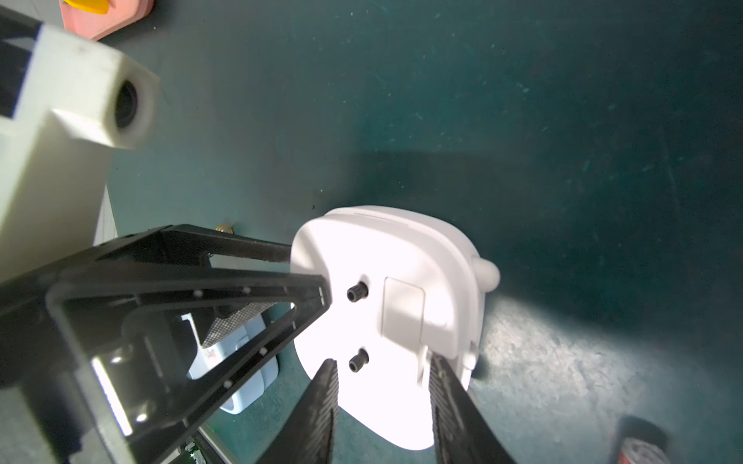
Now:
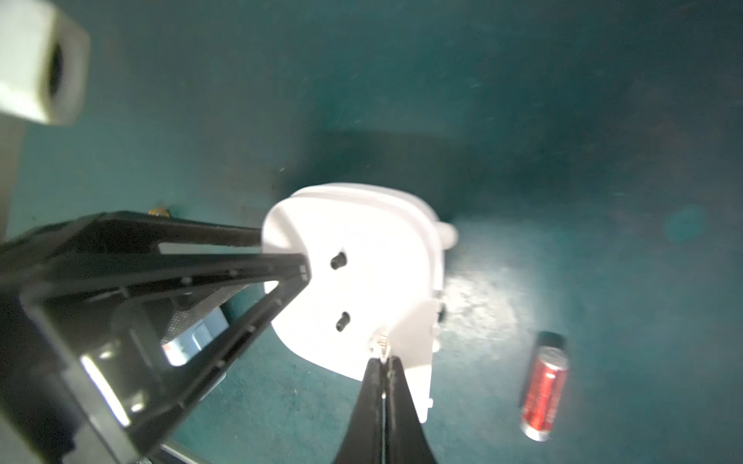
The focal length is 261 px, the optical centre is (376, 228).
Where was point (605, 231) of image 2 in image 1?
[733, 282]
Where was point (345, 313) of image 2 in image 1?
[362, 350]
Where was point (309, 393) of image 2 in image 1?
[337, 428]
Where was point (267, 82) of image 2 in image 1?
[313, 109]
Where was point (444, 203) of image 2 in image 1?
[487, 235]
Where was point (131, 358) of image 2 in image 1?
[143, 366]
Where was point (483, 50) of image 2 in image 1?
[533, 51]
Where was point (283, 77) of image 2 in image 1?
[326, 104]
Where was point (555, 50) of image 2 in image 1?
[634, 38]
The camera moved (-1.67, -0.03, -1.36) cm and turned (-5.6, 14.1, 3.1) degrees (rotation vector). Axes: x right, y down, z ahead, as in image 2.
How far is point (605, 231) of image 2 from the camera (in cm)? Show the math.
In image 1: (733, 282)
Lens distortion: small
With the camera's turn undone = (733, 282) rotated by (5.6, -14.1, -3.1) degrees = (592, 233)
Parallax in x = 592 - 605 = -13 px
Pixels from centre = 592 - 376 = 216 px
Depth = (focal length × move right - pixels from centre × move ahead) / parallax = (261 × (-1.67) - 216 × (-1.36)) / (-13) = (-435.87 - (-293.76)) / (-13) = -142.11 / (-13) = 10.9 cm
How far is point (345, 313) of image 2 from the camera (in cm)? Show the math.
In image 1: (362, 350)
Lens distortion: small
With the camera's turn undone = (362, 350) rotated by (5.6, -14.1, -3.1) degrees = (303, 327)
Parallax in x = 303 - 345 = -42 px
Pixels from centre = 303 - 376 = -73 px
Depth = (focal length × move right - pixels from centre × move ahead) / parallax = (261 × (-1.67) - (-73) × (-1.36)) / (-42) = (-435.87 - 99.28) / (-42) = -535.15 / (-42) = 12.7 cm
